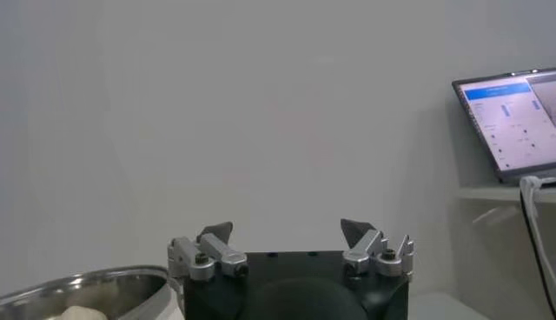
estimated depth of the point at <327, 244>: 66.1 centimeters
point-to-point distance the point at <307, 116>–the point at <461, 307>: 51.6 centimeters
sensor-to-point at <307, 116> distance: 67.2 centimeters
